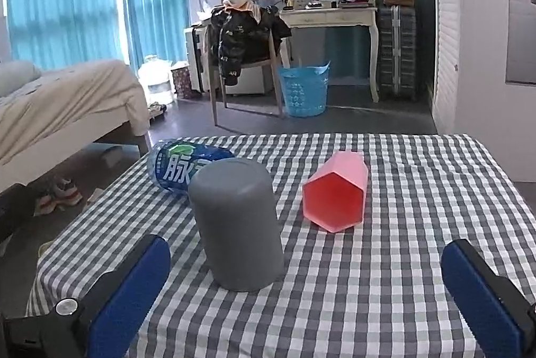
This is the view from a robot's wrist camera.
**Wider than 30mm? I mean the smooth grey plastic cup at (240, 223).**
yes

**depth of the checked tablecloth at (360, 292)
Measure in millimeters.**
256

